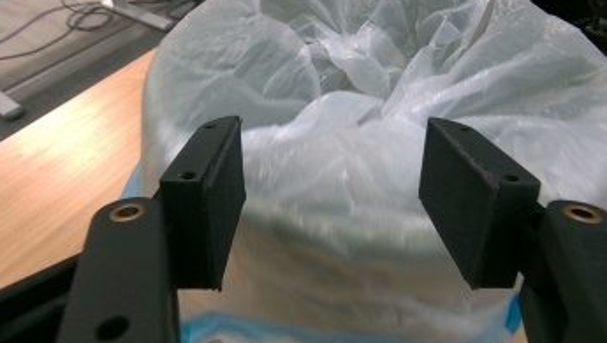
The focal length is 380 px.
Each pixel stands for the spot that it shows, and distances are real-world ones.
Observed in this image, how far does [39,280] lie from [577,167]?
16.4 centimetres

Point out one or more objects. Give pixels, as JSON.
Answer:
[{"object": "bag", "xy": [379, 80]}]

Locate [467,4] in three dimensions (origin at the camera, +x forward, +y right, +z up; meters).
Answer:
(0.217, 0.096, 0.098)

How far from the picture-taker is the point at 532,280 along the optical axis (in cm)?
7.2

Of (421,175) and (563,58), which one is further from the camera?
(563,58)

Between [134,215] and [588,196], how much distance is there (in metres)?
0.144

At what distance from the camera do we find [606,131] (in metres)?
0.150

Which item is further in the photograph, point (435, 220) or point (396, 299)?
point (396, 299)

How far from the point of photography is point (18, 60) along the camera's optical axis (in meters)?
1.677

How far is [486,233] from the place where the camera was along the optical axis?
0.078 m

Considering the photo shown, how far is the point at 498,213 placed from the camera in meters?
0.076

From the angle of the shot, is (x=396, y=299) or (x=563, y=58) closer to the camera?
(x=396, y=299)

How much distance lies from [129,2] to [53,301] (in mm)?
2324

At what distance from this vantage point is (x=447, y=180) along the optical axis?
0.311 ft

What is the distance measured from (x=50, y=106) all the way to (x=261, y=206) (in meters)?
1.673

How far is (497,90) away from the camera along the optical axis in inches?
6.76

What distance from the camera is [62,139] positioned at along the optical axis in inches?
17.38

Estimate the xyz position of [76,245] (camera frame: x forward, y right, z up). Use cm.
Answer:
(35.0, -20.5, -6.7)
